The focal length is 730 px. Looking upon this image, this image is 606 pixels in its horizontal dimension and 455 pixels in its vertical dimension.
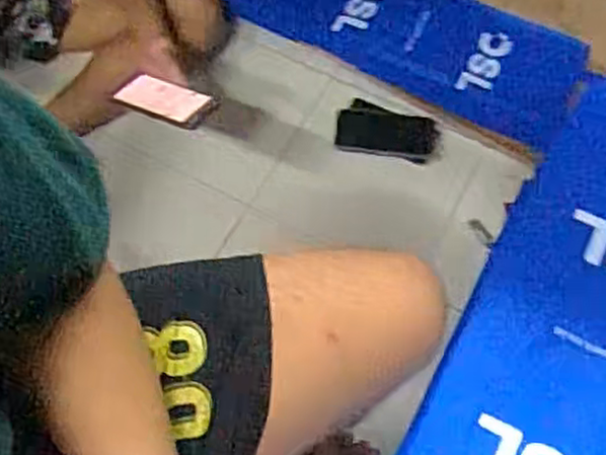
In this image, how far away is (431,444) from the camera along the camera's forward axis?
676mm

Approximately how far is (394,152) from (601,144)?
43.0 cm

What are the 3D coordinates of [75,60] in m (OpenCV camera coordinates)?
(-0.397, -0.292, 1.264)

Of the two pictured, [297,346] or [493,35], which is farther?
[493,35]

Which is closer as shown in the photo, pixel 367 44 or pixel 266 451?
pixel 266 451

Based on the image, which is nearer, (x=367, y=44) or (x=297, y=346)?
(x=297, y=346)

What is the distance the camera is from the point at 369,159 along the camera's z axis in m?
1.24

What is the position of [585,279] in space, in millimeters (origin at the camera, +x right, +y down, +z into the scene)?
(272, 50, 715)

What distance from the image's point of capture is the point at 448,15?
1273mm

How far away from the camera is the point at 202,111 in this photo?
1045mm

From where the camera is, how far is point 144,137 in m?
1.26

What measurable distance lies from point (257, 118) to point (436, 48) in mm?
328

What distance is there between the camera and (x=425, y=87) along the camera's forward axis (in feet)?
4.22

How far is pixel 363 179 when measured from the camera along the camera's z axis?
1.23m

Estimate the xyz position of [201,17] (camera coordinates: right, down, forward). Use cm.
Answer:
(-17.7, -36.2, 126.6)

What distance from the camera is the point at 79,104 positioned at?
1.25 m

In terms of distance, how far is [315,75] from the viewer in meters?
1.27

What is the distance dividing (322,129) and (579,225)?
1.985 feet

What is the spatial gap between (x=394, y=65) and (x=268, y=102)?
231 millimetres

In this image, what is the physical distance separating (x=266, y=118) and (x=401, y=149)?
235mm

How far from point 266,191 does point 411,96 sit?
11.68 inches
